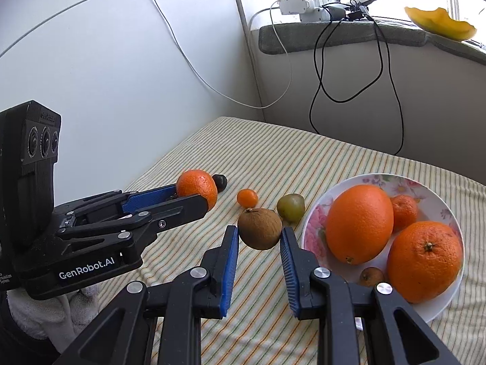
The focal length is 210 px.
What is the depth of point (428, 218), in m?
0.17
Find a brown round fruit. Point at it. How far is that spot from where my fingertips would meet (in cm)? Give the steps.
Where the fingertips would meet: pixel (258, 237), depth: about 12.9 cm
Brown round fruit: pixel (260, 229), depth: about 11.3 cm
Forward = object depth - fingertip depth = 11.3 - 12.9 = -1.6 cm
Right of the fingertips: about 0.1 cm
Down from the fingertips: about -1.0 cm
Distance = sqrt(forward^2 + right^2 + down^2) = sqrt((-1.6)^2 + 0.1^2 + (-1.0)^2) = 1.9 cm
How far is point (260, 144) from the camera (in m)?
0.37
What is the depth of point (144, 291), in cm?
6.2
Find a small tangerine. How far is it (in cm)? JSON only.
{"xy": [405, 207], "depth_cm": 17.0}
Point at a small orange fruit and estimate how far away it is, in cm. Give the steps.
Position in the image: (247, 198)
Edge pixels: (236, 200), (258, 197)
Size in pixels = sqrt((258 - 236)^2 + (200 - 197)^2) = 22 px
True size: about 2.8 cm
Depth = focal length * true size / size in pixels = 210 * 2.8 / 22 = 26.7 cm
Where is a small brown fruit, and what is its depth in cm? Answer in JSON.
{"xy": [371, 275], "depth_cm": 14.6}
